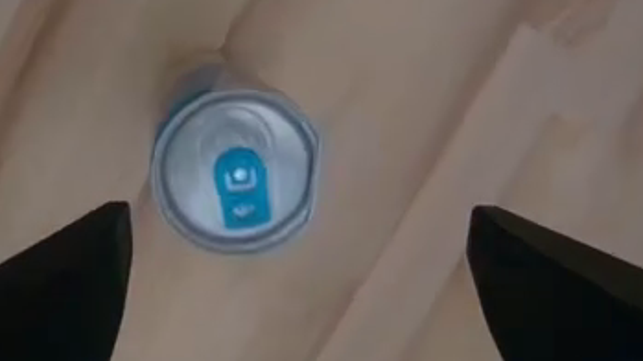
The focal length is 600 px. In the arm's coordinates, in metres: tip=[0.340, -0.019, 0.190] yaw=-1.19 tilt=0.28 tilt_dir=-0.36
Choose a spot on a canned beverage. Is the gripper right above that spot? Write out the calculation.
Canned beverage: at (234, 155)
Spot straight below the gripper: (253, 169)
Error right in the picture ≈ -0.005 m
Error up in the picture ≈ 0.004 m
Picture right, in the arm's axes = (cos(yaw), sin(yaw)) = (cos(-1.19), sin(-1.19)) = (0.372, -0.928)
Picture up, in the arm's axes = (-sin(yaw), cos(yaw)) = (0.928, 0.372)
Move = error right × picture right + error up × picture up = -0.005 × (0.372, -0.928) + 0.004 × (0.928, 0.372) = (0.002, 0.006) m
Goal = tip + move = (0.340, -0.019) + (0.002, 0.006) = (0.342, -0.013) m
Distance to move = √(0.002² + 0.006²) = 0.006 m
Lined up (within 0.02 m)? 0.006 < 0.02, so yes
